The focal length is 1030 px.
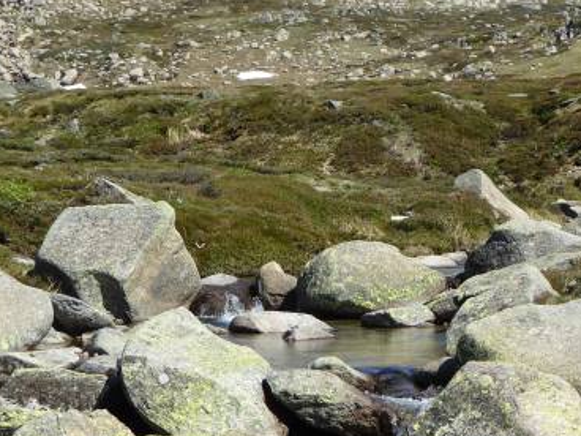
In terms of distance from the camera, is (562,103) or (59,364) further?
(562,103)

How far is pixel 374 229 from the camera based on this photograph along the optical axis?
4038 centimetres

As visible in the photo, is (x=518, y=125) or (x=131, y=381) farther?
(x=518, y=125)

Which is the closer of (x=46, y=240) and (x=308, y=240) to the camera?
(x=46, y=240)

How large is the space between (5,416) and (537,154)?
1867 inches

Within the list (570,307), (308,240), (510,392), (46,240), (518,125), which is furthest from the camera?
(518,125)

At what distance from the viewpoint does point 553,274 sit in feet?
84.9

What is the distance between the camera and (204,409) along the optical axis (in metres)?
15.0

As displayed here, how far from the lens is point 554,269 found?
86.7 ft

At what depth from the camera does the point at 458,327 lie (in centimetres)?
2046

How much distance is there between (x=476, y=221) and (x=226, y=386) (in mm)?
27689

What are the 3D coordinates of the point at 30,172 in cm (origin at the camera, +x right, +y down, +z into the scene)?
(-1093, -190, 4334)

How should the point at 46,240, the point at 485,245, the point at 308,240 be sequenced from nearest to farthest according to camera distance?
the point at 46,240, the point at 485,245, the point at 308,240

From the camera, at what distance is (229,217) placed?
37721mm

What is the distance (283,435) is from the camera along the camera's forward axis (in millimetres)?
15524

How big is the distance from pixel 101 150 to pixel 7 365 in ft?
136

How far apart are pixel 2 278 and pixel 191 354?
6.35m

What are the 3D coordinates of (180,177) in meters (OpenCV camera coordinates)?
(-4.79, -1.76, 44.96)

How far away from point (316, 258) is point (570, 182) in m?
28.0

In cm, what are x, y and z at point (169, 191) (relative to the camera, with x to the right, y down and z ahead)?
(-473, -102, 4032)

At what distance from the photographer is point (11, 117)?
77157mm

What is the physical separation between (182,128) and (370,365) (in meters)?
47.8

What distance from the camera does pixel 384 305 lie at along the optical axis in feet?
91.6
